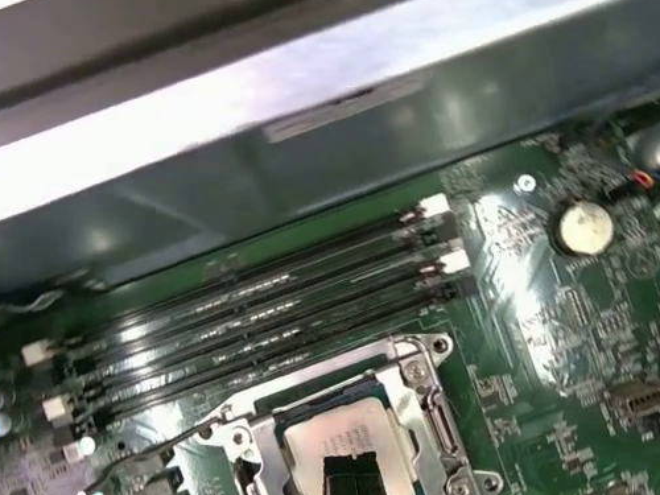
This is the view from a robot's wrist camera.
**Question:** The surface at <475, 300> is how far from the camera (cm)?
**Answer:** 19.9 cm.

**Question:** Distance, the surface at <366, 218> to the surface at <456, 41> (cm)?
**Answer:** 14.7 cm.

**Question:** Estimate depth: the surface at <148, 411>. Report lengths in cm.
**Answer:** 19.2 cm.

**Question:** Find the depth of the surface at <456, 41>. Report lengths in cm.
**Answer:** 5.1 cm.

**Question:** depth check: the surface at <366, 218> beyond the surface at <222, 225>? Write 1 for yes and 0 for no.
**Answer:** 1

